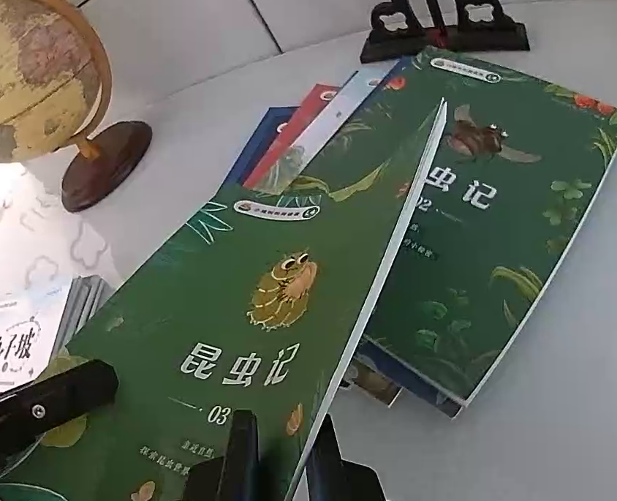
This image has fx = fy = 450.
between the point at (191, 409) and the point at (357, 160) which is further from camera the point at (357, 160)
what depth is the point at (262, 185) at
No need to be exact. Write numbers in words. twelve inches
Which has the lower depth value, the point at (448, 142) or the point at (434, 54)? the point at (448, 142)
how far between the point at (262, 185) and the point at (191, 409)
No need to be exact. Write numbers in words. seven inches
